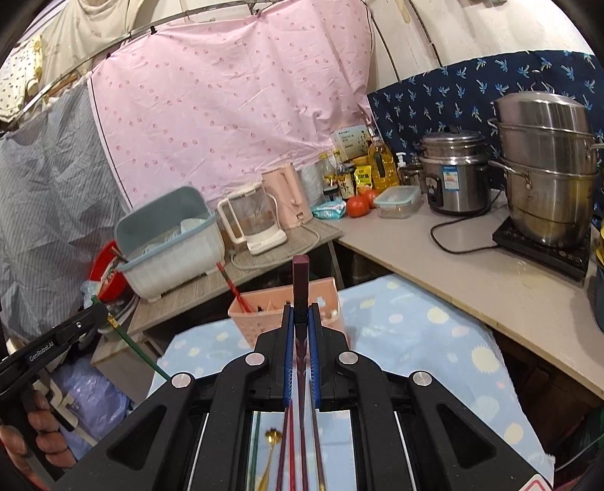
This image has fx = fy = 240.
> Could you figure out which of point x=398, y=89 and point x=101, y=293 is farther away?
point x=398, y=89
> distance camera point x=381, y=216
about 83.9 cm
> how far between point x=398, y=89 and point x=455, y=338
about 105.4 cm
